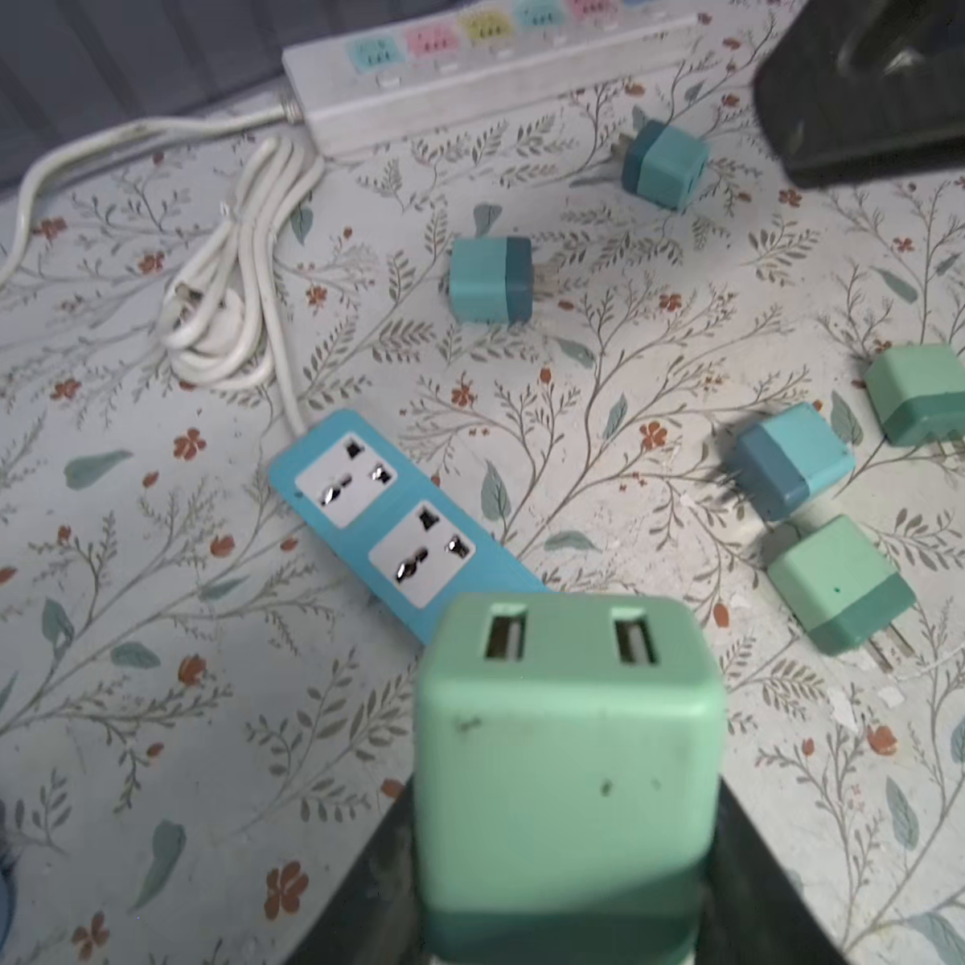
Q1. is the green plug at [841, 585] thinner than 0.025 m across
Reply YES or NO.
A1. NO.

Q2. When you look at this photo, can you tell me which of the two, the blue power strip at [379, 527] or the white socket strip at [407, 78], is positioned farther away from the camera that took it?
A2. The white socket strip.

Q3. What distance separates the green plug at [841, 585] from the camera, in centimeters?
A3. 23.3 cm.

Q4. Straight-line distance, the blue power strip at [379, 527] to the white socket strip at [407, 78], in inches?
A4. 12.1 in.

